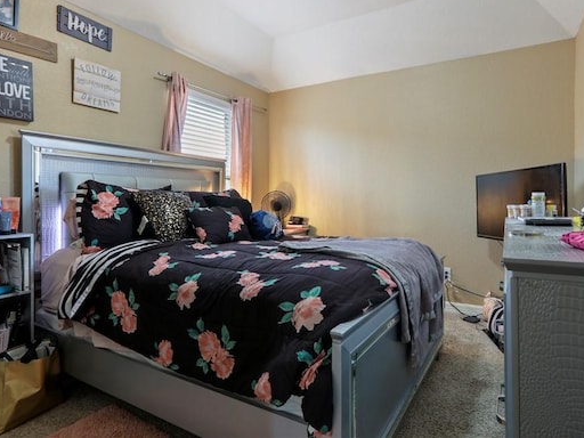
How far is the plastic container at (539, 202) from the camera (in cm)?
218.8
